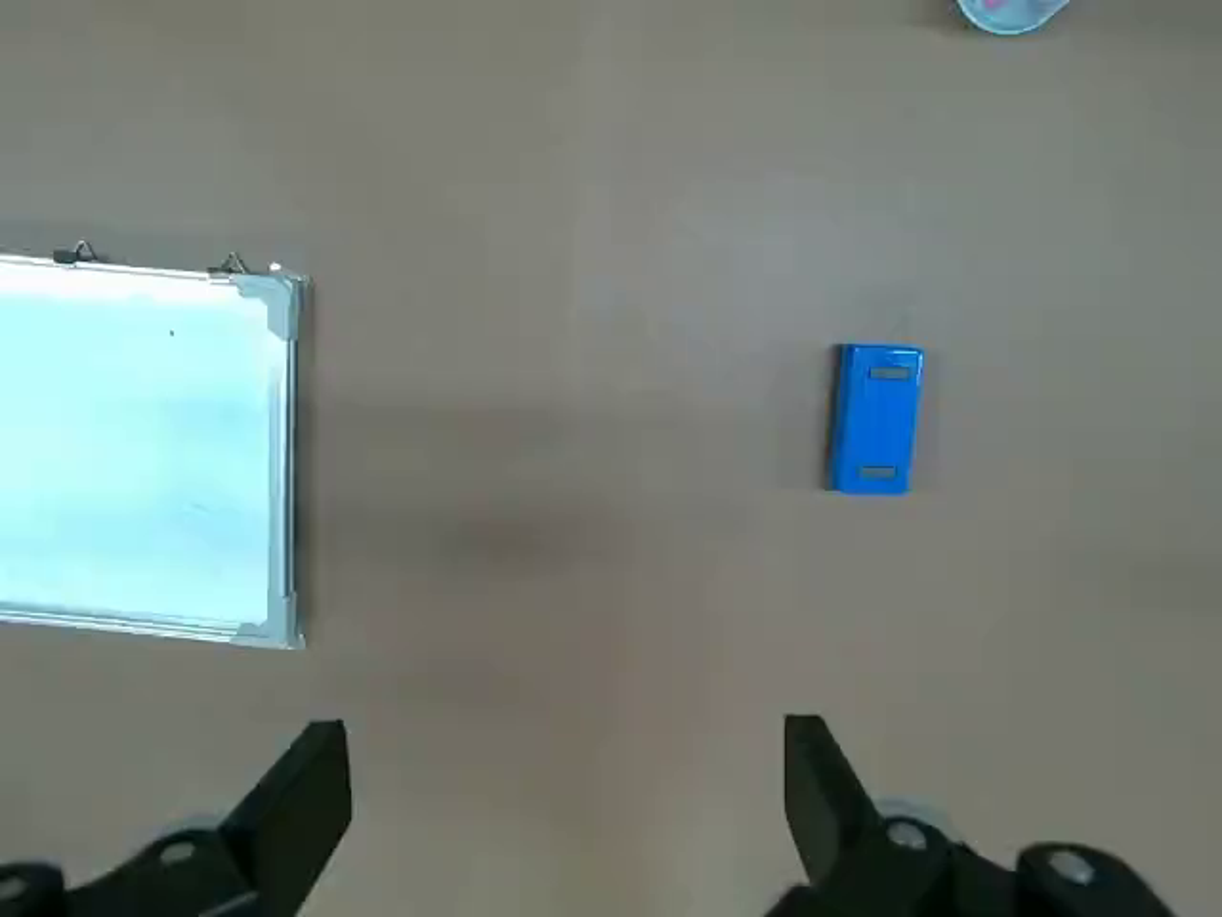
Input: Does the blue block eraser at (881, 373) measure less than 7 centimeters from side to side?
Output: yes
Input: Determine the length of the blue block eraser at (881, 373). Round it.
Output: 11 centimeters
Input: camera to the blue block eraser at (881, 373) distance pls
Round it.
Output: 52 centimeters
